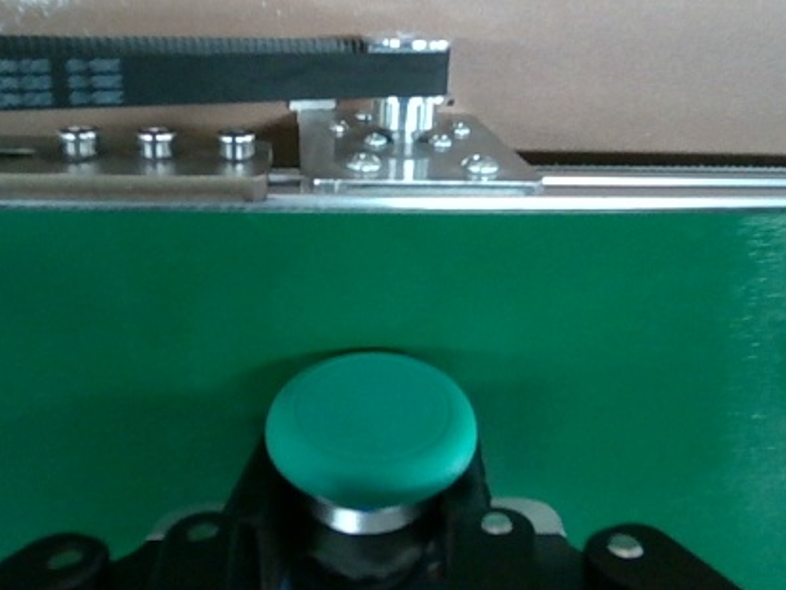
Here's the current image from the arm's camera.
| estimated width of the green-capped button | 4 cm |
| the green-capped button distance from viewpoint | 13 cm |
